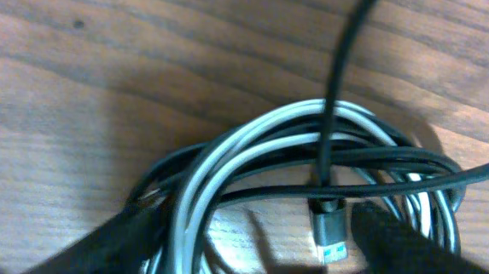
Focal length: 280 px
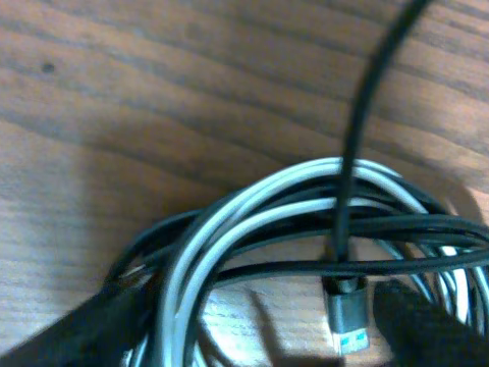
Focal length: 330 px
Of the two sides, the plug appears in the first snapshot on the right.
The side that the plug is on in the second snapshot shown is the right.
